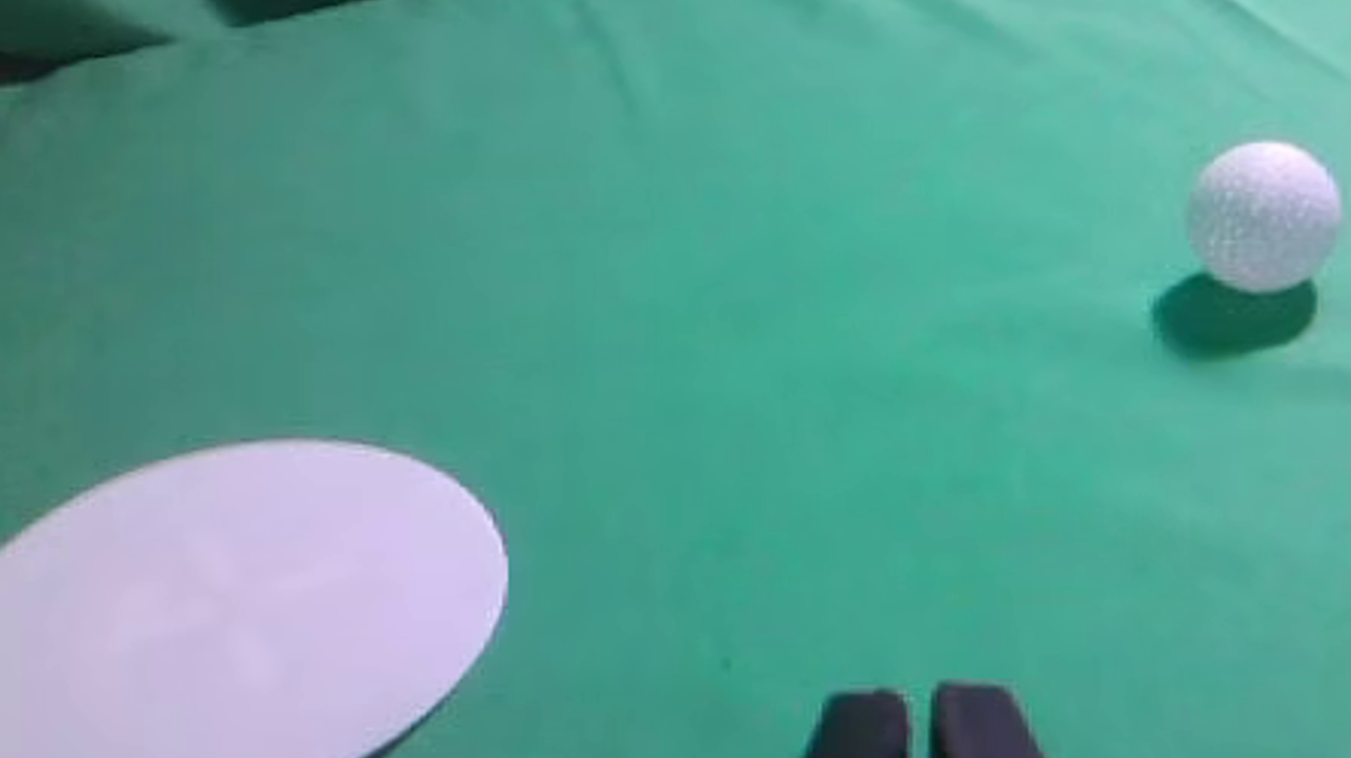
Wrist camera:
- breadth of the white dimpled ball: 3.9 centimeters.
